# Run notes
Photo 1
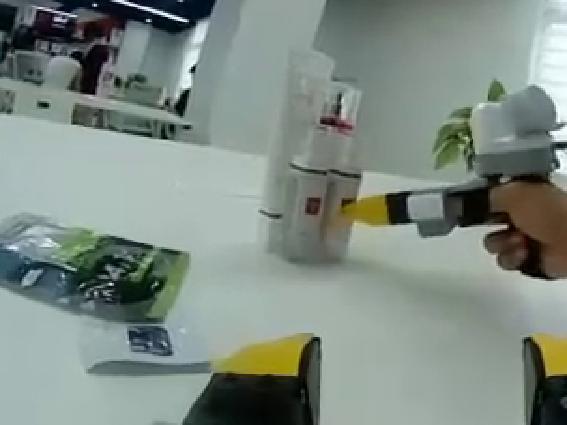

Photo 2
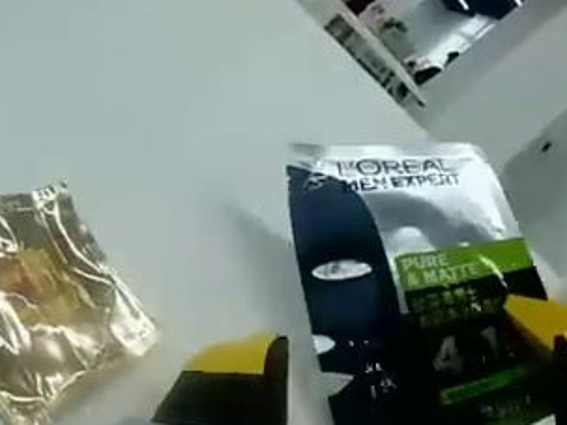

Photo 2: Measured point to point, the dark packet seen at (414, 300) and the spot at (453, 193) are 0.063 metres apart.
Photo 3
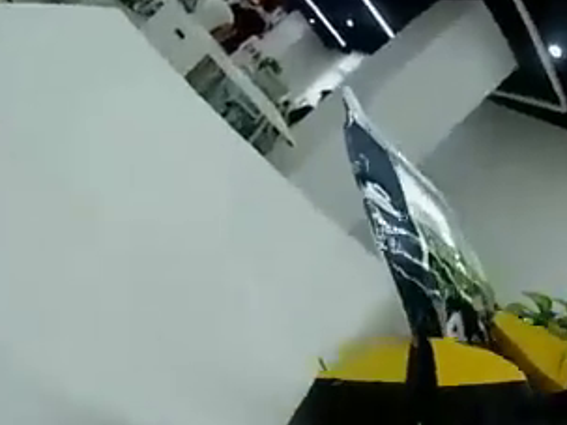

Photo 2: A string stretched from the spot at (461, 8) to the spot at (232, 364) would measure 5.659 metres.
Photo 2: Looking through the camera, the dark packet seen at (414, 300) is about 0.159 metres away.
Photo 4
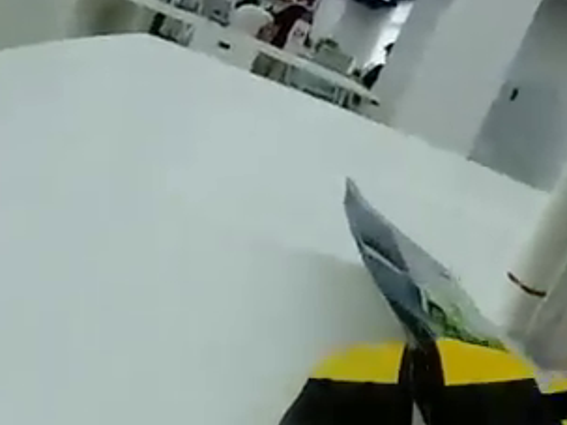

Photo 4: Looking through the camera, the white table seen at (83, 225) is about 0.160 metres away.
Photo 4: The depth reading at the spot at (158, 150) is 0.264 metres.
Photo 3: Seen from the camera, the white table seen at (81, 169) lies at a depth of 0.301 metres.
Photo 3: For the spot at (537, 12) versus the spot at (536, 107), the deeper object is the spot at (536, 107).
